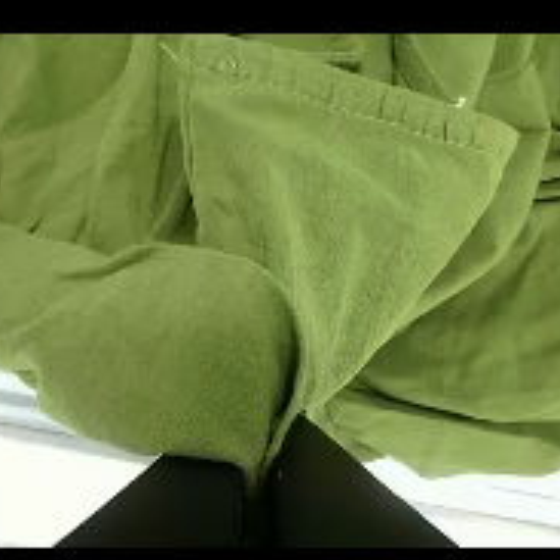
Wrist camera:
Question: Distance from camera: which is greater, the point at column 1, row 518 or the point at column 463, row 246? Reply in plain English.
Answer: The point at column 1, row 518 is more distant.

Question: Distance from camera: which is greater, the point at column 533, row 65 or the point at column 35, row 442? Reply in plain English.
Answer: The point at column 35, row 442 is more distant.

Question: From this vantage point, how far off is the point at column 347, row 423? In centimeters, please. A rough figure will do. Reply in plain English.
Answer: Close to 38 cm.

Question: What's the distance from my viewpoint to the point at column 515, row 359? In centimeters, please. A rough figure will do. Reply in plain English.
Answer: The point at column 515, row 359 sits about 36 cm away.

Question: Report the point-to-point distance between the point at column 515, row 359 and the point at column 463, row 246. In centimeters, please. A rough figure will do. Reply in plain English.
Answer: Around 7 cm, point to point.

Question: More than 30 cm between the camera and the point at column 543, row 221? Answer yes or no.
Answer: yes

